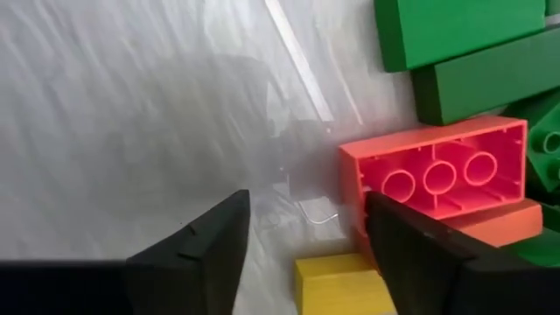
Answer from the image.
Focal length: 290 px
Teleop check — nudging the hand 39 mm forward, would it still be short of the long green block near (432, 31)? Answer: no
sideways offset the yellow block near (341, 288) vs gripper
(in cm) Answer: 1.6 cm right
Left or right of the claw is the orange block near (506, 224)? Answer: right
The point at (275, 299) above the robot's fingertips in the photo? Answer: no
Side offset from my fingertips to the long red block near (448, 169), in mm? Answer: 55 mm right
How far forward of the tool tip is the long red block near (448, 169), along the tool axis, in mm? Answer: 5 mm
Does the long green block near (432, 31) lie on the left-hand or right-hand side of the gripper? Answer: right
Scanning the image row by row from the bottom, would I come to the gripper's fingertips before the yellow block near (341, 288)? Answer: no
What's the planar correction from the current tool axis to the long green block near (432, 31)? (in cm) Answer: 4.6 cm right, then 6.3 cm up
